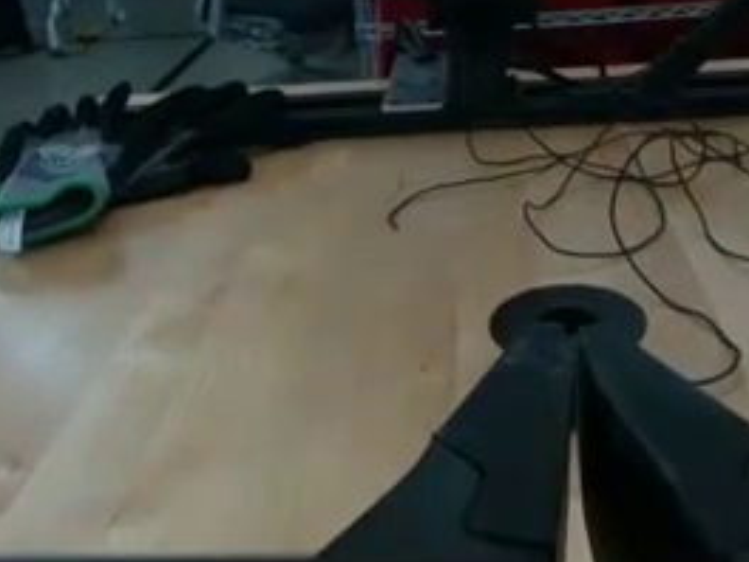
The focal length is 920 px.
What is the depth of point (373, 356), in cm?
45.1
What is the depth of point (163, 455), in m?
0.387
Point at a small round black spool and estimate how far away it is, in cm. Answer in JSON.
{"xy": [548, 299], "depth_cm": 43.2}
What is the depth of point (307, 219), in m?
0.609
